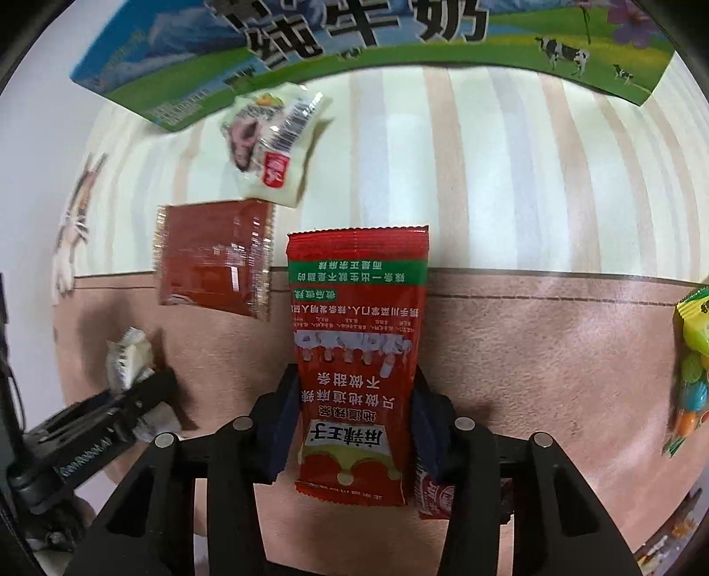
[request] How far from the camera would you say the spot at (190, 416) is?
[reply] 5.9 inches
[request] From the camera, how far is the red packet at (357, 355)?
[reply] 3.6 inches
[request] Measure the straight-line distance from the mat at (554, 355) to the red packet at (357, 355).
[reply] 3.7 inches
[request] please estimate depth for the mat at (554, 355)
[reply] 4.1 inches
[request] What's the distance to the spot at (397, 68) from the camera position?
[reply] 4.7 inches
